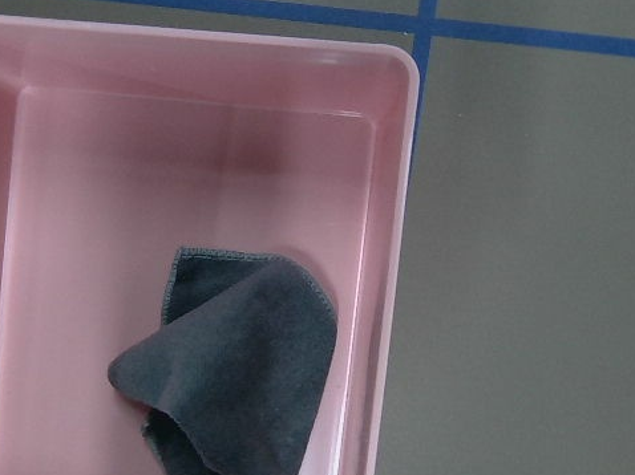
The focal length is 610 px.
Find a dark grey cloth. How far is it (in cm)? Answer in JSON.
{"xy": [234, 396], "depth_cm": 33.3}
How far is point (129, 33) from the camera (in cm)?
27.8
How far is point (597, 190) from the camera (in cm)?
35.7
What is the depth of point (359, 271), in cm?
37.2
